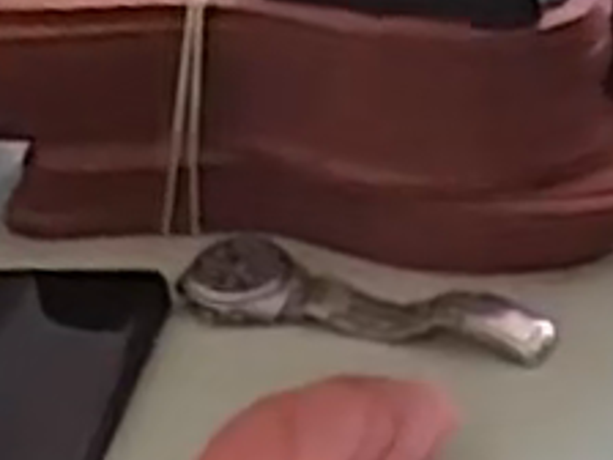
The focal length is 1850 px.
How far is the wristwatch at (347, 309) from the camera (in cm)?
63.5
